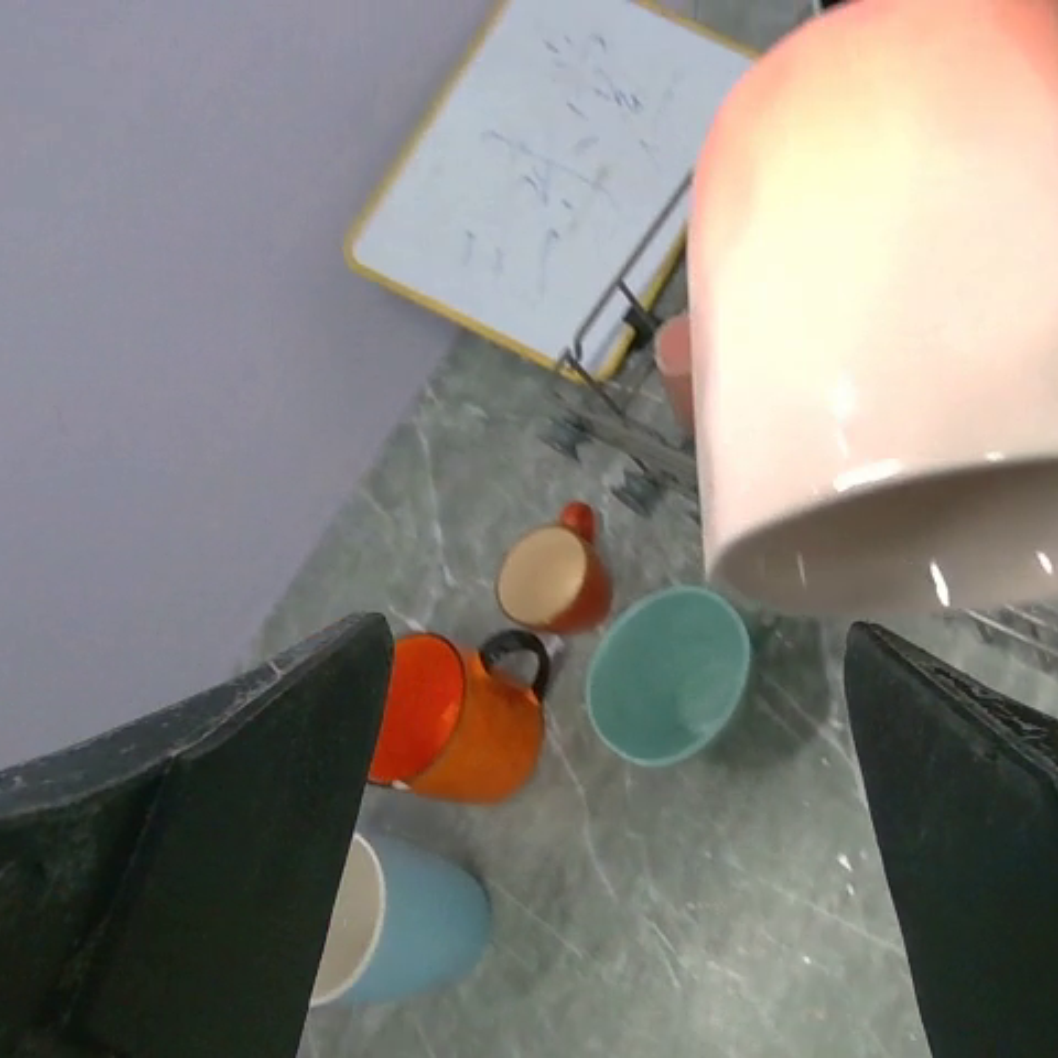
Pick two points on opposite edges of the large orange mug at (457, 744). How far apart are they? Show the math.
True size ~ 8.3 cm
Edges: (447, 798), (477, 651)
Apparent size = sqrt((477 - 447)**2 + (798 - 651)**2) = 150 px
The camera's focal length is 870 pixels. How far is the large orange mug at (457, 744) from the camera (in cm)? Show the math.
Depth = focal length * true size / apparent size = 870 * 8.3 / 150 = 48.1 cm
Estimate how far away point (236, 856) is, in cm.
9.3
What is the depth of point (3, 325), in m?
0.512
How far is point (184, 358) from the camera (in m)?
0.593
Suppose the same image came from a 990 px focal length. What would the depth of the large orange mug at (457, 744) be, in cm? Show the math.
Depth = focal length * true size / apparent size = 990 * 8.3 / 150 = 54.8 cm
